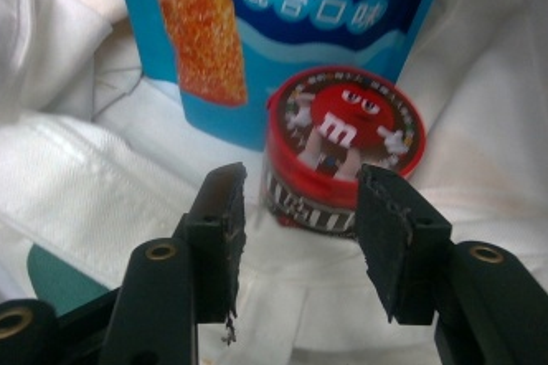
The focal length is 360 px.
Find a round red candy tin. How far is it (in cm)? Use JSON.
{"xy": [344, 121], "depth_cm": 14.2}
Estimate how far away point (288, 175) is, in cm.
14.0
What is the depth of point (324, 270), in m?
0.160
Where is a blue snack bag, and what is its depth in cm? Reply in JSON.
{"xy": [230, 33], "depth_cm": 16.6}
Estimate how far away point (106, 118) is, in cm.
22.8
